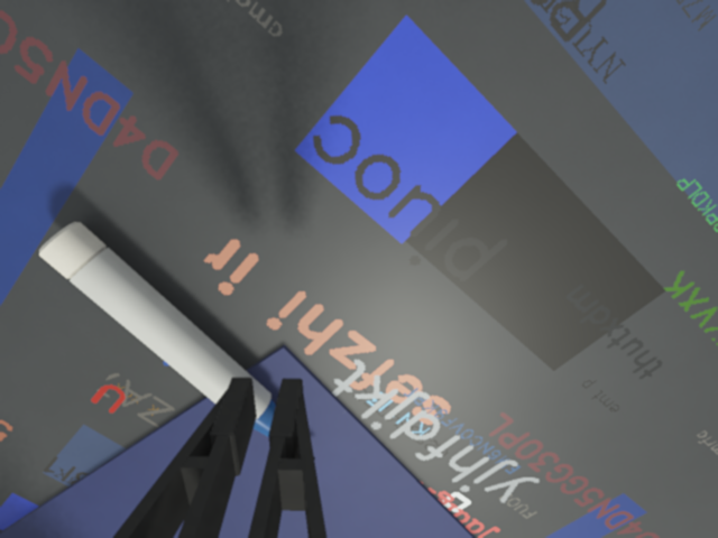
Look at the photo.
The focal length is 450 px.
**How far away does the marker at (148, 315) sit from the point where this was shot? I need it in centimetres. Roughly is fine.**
15

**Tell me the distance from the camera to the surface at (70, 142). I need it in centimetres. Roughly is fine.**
14

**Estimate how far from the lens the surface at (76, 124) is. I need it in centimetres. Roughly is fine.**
14

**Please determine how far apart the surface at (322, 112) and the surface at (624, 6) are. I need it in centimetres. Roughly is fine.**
9

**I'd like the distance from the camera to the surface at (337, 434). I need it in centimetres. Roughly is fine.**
19

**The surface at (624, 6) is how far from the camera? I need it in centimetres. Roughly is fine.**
12

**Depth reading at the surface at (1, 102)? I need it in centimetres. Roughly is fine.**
14

